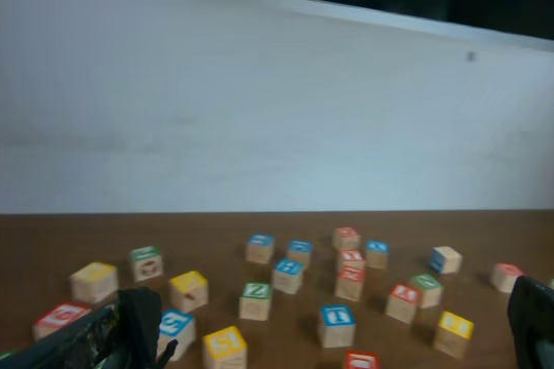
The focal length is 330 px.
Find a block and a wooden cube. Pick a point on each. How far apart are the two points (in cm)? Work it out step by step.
Block: pixel (188, 285), depth ≈ 37.8 cm
Wooden cube: pixel (454, 327), depth ≈ 36.3 cm
Offset across the image ≈ 30.1 cm
Depth offset = 37.8 - 36.3 = 1.5 cm
Distance = √(offset across the image² + depth offset²) = √(30.1² + 1.5²) = 30.1 cm
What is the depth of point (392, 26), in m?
0.587
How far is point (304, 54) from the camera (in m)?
0.571
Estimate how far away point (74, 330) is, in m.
0.068
